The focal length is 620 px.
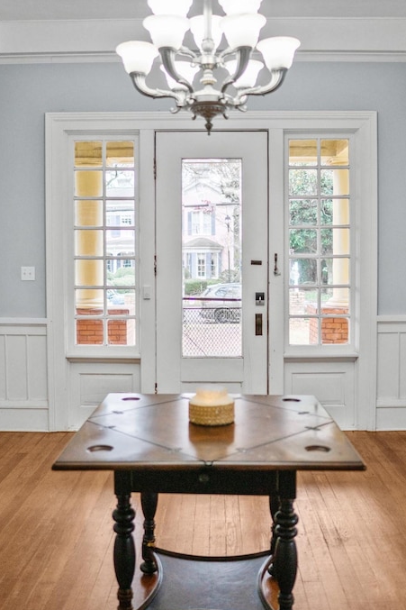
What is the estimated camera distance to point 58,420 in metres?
4.68

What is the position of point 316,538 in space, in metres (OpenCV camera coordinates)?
(0.53, 1.09, 2.88)

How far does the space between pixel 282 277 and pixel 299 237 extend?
339mm

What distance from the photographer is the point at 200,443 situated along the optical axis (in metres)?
2.02

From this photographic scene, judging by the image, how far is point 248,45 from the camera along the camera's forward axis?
87.8 inches

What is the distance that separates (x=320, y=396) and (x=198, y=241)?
150 centimetres

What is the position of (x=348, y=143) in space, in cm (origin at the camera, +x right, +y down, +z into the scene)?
(111, -123, 465)

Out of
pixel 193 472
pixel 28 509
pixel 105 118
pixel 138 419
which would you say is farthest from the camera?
pixel 105 118

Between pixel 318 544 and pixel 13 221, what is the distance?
3184 mm

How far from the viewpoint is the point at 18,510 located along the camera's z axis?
325cm

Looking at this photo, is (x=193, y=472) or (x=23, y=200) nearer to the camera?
(x=193, y=472)

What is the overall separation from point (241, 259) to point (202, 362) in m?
0.84

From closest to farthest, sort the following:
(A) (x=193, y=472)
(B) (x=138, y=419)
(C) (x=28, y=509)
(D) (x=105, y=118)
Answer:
(A) (x=193, y=472) < (B) (x=138, y=419) < (C) (x=28, y=509) < (D) (x=105, y=118)

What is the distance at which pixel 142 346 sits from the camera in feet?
15.3

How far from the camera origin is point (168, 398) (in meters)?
2.66

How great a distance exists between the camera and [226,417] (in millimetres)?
2213

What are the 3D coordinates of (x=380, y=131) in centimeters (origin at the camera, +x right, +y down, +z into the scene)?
(132, -129, 455)

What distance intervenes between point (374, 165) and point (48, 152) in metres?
2.41

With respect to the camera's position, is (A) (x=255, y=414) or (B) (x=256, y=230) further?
(B) (x=256, y=230)

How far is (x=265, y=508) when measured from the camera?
10.6 feet

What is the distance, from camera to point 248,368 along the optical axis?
464cm

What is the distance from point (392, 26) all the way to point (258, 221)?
5.52 ft

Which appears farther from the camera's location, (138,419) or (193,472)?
(138,419)
